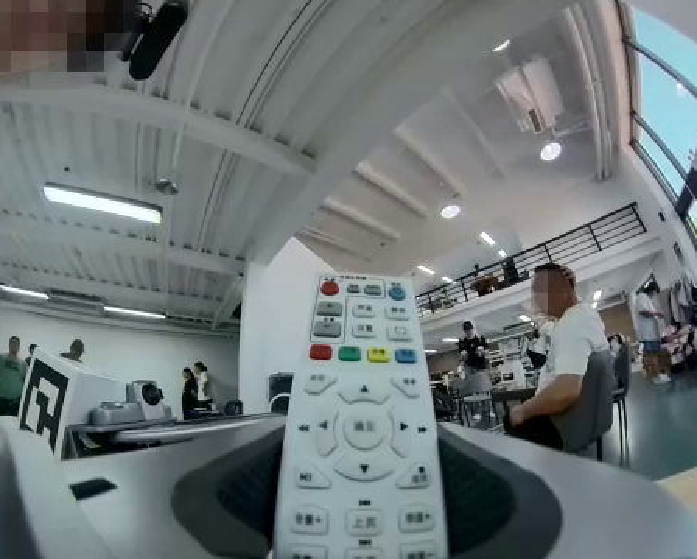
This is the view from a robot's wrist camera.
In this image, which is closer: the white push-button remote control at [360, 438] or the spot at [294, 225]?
the white push-button remote control at [360, 438]

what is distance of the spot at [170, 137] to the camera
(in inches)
58.0 inches

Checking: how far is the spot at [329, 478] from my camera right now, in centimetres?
6.4 centimetres

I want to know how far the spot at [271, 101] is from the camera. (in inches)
56.1 inches

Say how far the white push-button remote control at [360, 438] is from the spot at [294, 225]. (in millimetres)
2317 millimetres

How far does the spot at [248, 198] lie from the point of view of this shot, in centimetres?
222.5 centimetres

